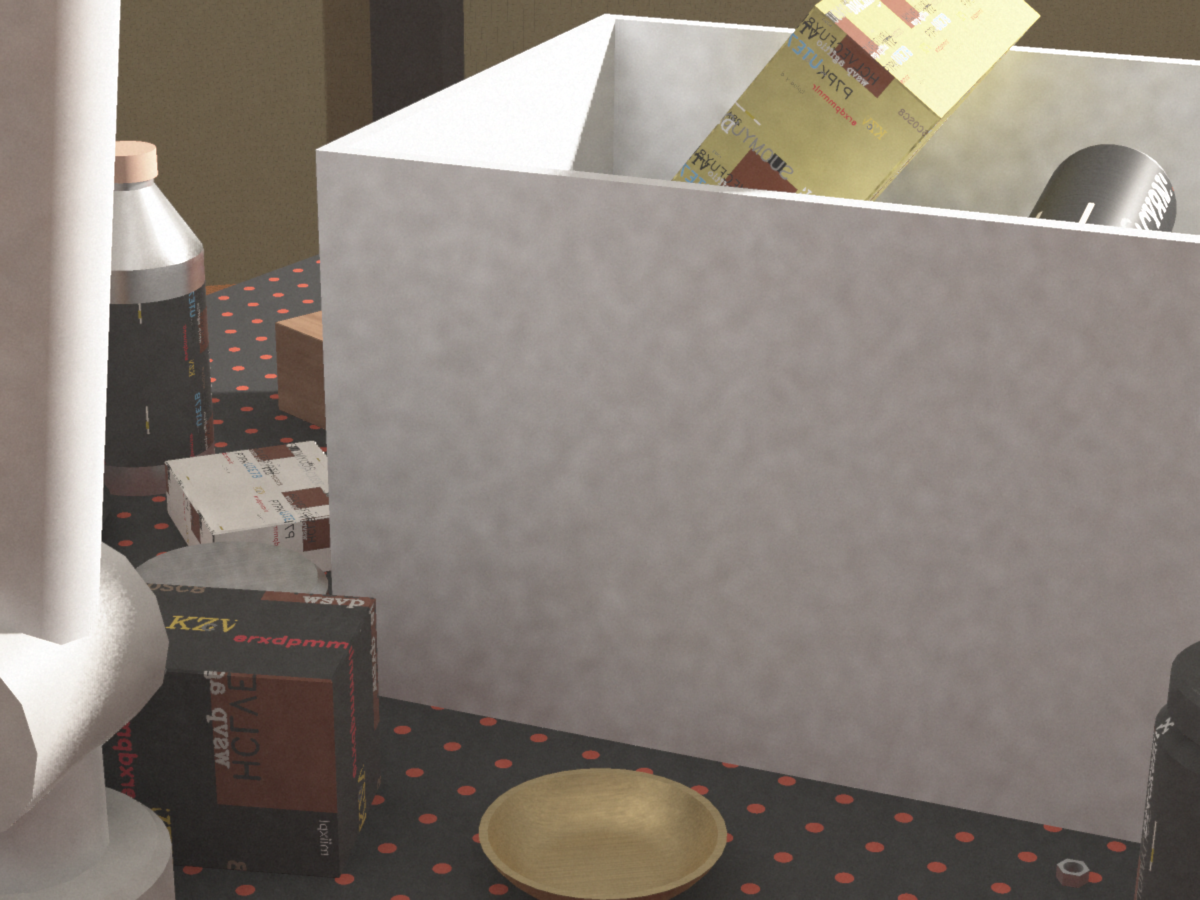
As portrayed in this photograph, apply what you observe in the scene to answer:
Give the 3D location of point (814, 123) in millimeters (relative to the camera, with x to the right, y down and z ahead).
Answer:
(77, -117, 788)

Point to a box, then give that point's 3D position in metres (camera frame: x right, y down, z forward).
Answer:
(254,498), at (-0.156, 0.022, 0.992)

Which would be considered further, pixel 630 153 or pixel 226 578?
pixel 630 153

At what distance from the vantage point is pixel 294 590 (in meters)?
0.884

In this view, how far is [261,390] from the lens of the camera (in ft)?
3.955

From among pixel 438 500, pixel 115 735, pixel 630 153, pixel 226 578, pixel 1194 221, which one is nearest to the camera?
pixel 115 735

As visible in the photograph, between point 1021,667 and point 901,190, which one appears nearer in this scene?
point 1021,667

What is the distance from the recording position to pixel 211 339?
1.286 meters

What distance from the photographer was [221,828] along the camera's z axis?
74.9cm

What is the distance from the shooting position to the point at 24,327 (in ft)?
1.990

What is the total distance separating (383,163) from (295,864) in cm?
25.0

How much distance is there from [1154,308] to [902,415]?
9.4 centimetres

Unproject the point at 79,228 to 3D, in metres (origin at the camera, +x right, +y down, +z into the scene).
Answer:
(-0.144, -0.061, 0.605)

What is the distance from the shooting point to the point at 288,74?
399.4 centimetres

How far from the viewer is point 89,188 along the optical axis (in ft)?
1.983

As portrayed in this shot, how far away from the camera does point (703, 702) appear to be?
0.823 metres

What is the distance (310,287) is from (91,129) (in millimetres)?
787

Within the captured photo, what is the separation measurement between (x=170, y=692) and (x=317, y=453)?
32.2 centimetres

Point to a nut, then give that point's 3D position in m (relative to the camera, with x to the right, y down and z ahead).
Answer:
(1072, 873), at (0.161, 0.145, 0.749)
